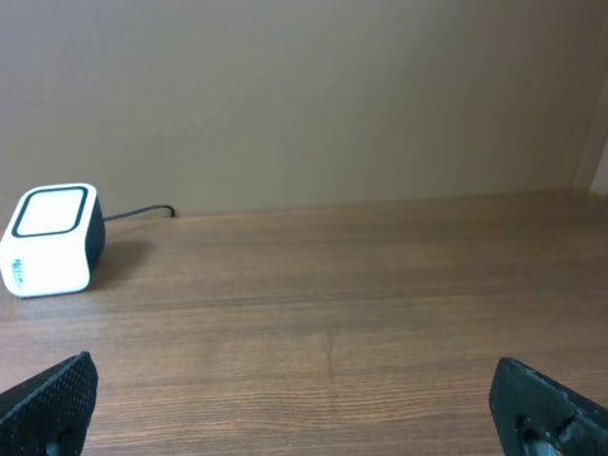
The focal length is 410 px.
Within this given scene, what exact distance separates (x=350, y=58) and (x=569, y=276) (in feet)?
1.218

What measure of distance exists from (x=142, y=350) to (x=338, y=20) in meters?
0.449

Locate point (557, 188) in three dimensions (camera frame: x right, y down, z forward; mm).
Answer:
(409, -65, 667)

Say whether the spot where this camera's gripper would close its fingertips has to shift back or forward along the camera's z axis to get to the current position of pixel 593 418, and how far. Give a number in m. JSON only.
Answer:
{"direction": "back", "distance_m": 0.029}

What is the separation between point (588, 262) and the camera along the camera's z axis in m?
0.473

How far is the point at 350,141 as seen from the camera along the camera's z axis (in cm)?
59.8

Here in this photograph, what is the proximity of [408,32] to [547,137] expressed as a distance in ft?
0.903

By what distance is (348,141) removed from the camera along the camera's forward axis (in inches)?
23.52

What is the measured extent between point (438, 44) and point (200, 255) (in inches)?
16.46

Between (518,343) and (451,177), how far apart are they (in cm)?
33.6

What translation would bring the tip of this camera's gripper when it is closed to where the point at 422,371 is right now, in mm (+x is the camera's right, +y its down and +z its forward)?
(98, 81, 237)

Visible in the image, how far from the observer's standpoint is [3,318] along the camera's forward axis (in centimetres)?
40.7

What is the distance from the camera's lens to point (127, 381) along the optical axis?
12.94 inches

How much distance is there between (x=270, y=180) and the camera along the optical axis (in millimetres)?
612

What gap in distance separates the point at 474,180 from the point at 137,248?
507mm

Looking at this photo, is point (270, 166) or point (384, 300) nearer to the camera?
point (384, 300)

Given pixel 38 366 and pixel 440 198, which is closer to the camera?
pixel 38 366

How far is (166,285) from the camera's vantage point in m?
0.453

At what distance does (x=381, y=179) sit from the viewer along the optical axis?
0.629 m

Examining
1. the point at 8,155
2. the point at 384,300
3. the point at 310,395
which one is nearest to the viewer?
the point at 310,395

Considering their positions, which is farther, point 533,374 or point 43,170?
point 43,170

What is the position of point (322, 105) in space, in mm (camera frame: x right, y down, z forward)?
(25, -170, 570)

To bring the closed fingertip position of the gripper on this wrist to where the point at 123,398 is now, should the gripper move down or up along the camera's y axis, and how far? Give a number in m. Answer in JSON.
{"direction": "down", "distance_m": 0.098}

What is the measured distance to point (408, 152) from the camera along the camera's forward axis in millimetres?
614

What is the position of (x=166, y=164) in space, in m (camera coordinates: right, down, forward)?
(-0.198, -0.092, 0.585)

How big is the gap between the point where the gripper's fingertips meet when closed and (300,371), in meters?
0.255

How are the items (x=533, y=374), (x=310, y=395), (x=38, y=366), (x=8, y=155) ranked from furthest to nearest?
(x=8, y=155)
(x=38, y=366)
(x=310, y=395)
(x=533, y=374)
